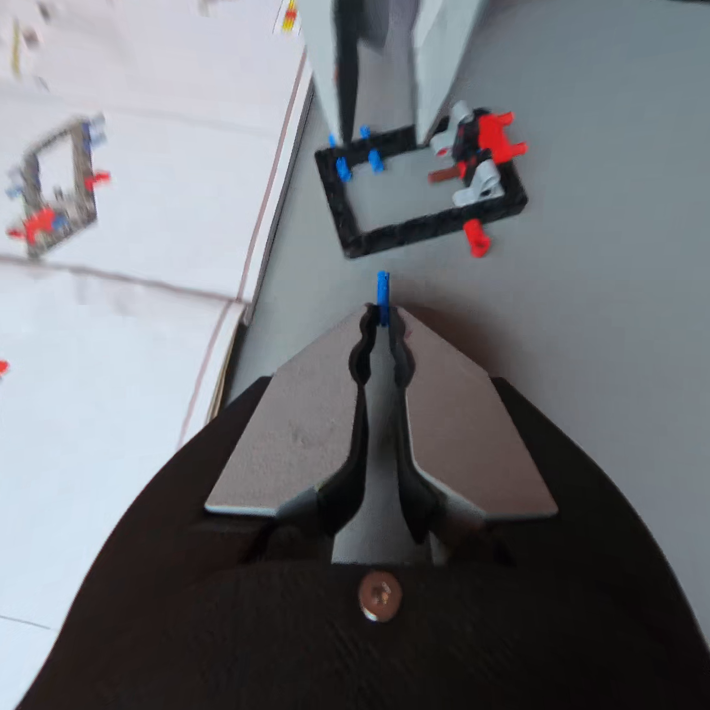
is pixel (407, 75) more distant from the lens than pixel (498, 495)
(yes/no)
yes

Let me know whether pixel (12, 524) is farther from the camera than 20 centimetres. (yes/no)
no

how much farther is pixel (562, 23) compared to pixel (172, 320)
Report lengths in centimetres. No need to be exact. Say it as you would aloud.
four centimetres

Which is nearer in depth, pixel (236, 377) or pixel (250, 4)?
pixel (236, 377)

Quick check: how far is pixel (172, 320) from pixel (236, 377) (centimetres)? No need to be exact. Say it as you would aloud.
three centimetres

Using depth, how far is pixel (498, 495) from pixel (562, 23) (centimetres)? No need to be exact. Say it as you would aloud.
twenty-six centimetres

